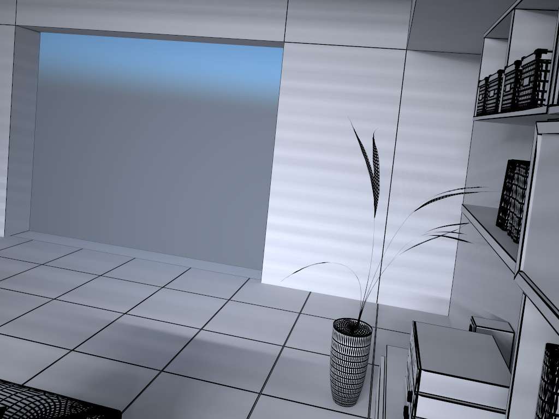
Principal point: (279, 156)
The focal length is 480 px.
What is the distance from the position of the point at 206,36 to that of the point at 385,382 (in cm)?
337

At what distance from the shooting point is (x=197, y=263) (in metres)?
4.89

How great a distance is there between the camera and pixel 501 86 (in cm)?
179

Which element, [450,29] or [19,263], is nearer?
[450,29]

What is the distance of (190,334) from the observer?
131 inches

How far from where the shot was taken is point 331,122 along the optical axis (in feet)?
13.9

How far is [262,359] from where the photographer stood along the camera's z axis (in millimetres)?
3076

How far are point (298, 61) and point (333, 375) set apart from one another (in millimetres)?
2633

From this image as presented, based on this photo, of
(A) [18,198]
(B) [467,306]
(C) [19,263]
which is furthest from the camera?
(A) [18,198]

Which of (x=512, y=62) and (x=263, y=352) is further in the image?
(x=263, y=352)

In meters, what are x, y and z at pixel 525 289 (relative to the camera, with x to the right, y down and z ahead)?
(0.57, 0.31, 1.11)

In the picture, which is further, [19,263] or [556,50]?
[19,263]

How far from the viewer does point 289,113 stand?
4.33 m

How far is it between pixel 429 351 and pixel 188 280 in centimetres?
293

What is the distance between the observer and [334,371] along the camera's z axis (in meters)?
2.62

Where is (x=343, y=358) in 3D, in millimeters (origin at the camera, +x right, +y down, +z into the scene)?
(341, 1084, 2579)

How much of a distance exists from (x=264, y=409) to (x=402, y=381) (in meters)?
0.84

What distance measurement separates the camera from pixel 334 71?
4.22 m

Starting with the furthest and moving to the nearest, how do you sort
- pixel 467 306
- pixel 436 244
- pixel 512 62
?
1. pixel 436 244
2. pixel 467 306
3. pixel 512 62

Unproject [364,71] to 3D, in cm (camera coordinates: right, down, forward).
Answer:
(73, -73, 416)

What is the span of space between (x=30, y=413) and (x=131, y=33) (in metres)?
3.84

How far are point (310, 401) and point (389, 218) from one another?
1.89 m

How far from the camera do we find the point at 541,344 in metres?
1.20
